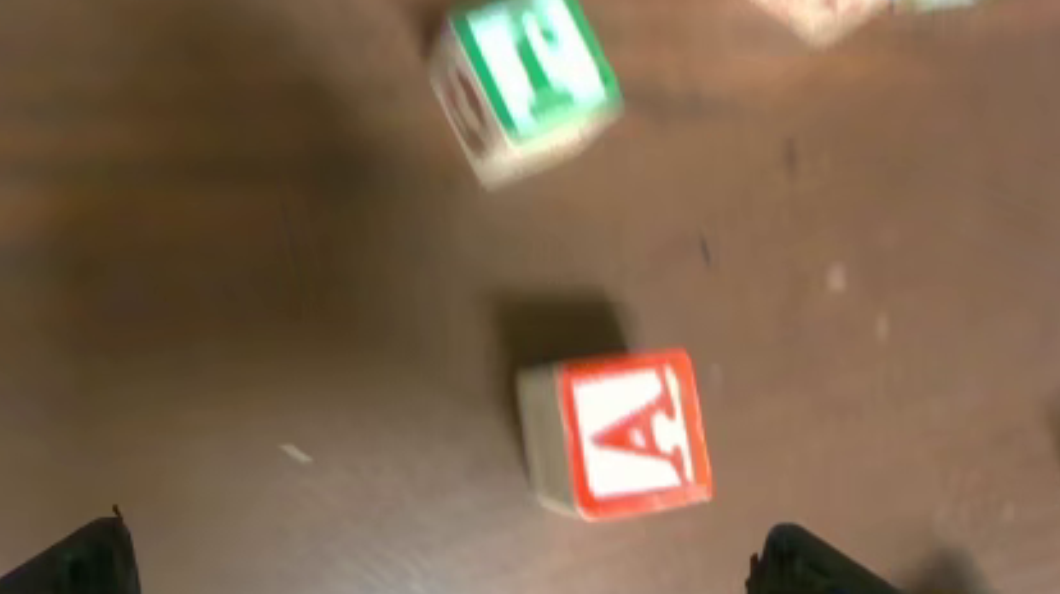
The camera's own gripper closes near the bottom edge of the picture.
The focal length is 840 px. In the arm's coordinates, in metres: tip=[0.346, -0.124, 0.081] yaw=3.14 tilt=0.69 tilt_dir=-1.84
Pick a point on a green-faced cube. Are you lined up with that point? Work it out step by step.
Green-faced cube: pixel (523, 75)
Going straight down, the gripper lands at: (352, 507)
Gap right in the picture ≈ 0.031 m
Gap up in the picture ≈ 0.091 m
Picture right, in the arm's axes = (cos(yaw), sin(yaw)) = (cos(3.14), sin(3.14)) = (-1.000, 0.002)
Picture up, in the arm's axes = (-sin(yaw), cos(yaw)) = (-0.002, -1.000)
Move = gap right × picture right + gap up × picture up = 0.031 × (-1.000, 0.002) + 0.091 × (-0.002, -1.000) = (-0.031, -0.091) m
Goal = tip + move = (0.346, -0.124) + (-0.031, -0.091) = (0.315, -0.215) m
Distance to move = √((-0.031)² + (-0.091)²) = 0.096 m
Lined up (within 0.02 m)? 0.096 ≥ 0.02, so no
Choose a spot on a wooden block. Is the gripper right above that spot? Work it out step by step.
Wooden block: pixel (608, 408)
Going straight down, the gripper lands at: (352, 507)
Gap right in the picture ≈ 0.048 m
Gap up in the picture ≈ 0.021 m
Picture right, in the arm's axes = (cos(yaw), sin(yaw)) = (cos(3.14), sin(3.14)) = (-1.000, 0.002)
Picture up, in the arm's axes = (-sin(yaw), cos(yaw)) = (-0.002, -1.000)
Move = gap right × picture right + gap up × picture up = 0.048 × (-1.000, 0.002) + 0.021 × (-0.002, -1.000) = (-0.048, -0.021) m
Goal = tip + move = (0.346, -0.124) + (-0.048, -0.021) = (0.298, -0.145) m
Distance to move = √((-0.048)² + (-0.021)²) = 0.052 m
Lined up (within 0.02 m)? 0.052 ≥ 0.02, so no
